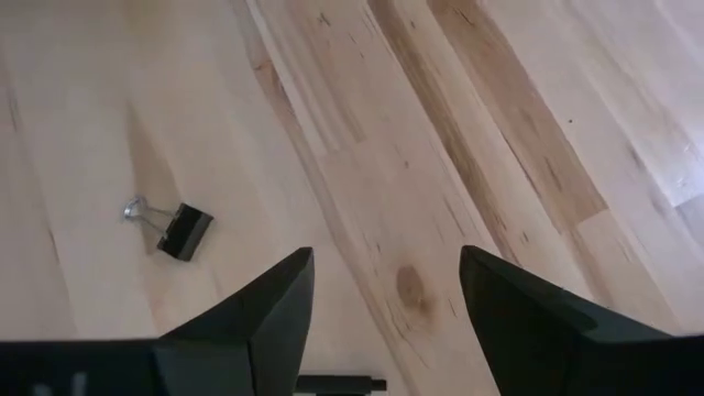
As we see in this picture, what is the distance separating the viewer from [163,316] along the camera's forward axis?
0.719ft

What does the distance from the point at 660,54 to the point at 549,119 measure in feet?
0.376

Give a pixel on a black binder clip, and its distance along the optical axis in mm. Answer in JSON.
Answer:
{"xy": [175, 229], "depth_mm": 221}

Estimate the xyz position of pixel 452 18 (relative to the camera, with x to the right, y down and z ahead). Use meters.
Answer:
(0.075, -0.142, 0.281)

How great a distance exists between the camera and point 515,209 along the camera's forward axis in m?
0.246

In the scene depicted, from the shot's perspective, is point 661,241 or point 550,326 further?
point 661,241

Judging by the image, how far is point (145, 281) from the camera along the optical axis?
0.733 feet

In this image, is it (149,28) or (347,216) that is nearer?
(347,216)

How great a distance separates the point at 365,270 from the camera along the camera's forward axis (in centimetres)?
23.2

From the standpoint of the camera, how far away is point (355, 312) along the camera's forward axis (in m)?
0.225

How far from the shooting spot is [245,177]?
24.2 centimetres

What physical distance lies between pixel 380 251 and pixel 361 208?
0.031 meters

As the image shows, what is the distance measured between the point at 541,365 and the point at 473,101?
22.8 centimetres

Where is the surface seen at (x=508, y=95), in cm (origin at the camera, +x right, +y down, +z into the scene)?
(11.3, -7.7, 26.7)

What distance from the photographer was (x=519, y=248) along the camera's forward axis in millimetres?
240

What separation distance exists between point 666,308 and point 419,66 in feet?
0.774

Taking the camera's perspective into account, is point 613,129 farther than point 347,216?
Yes

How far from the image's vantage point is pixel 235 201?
9.38 inches
